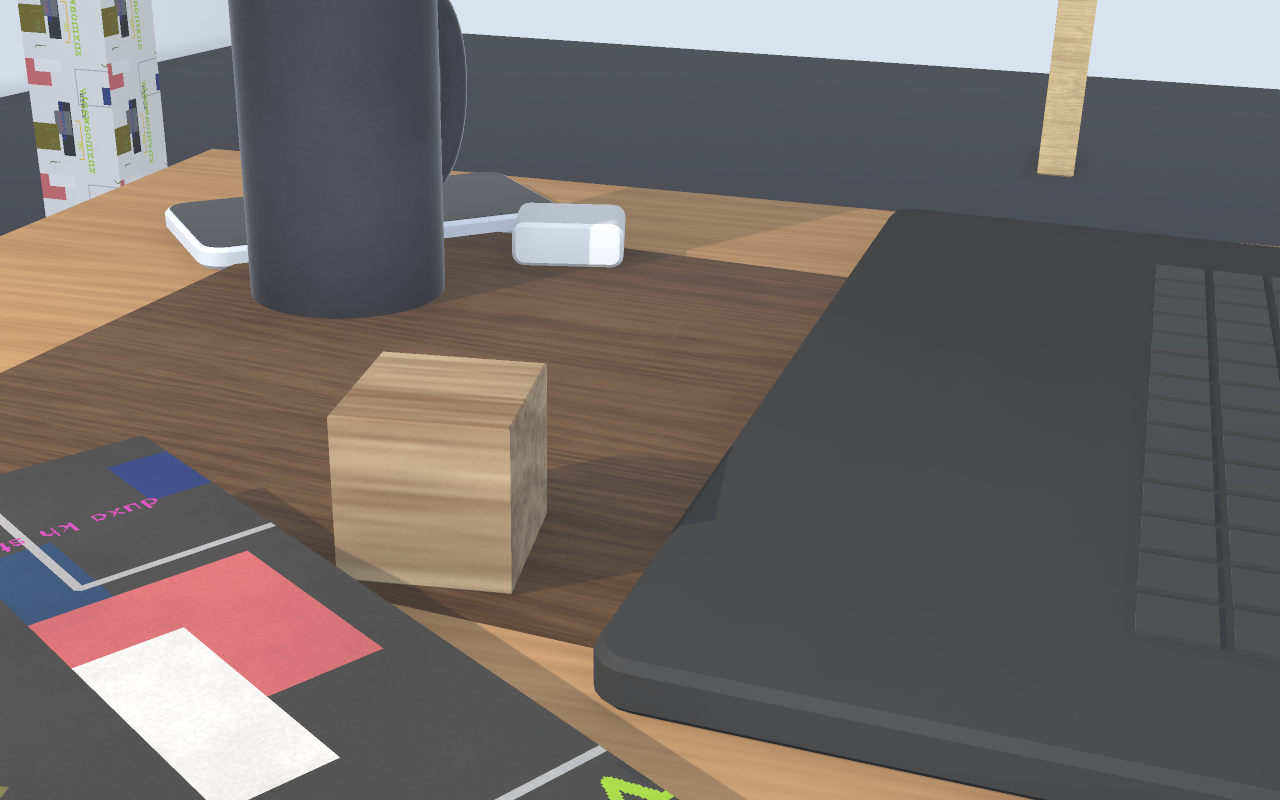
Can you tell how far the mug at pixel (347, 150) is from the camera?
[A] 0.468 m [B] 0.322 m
A
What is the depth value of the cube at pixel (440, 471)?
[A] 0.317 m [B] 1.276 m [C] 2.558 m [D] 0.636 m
A
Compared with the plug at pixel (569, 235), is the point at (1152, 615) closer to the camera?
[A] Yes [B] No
A
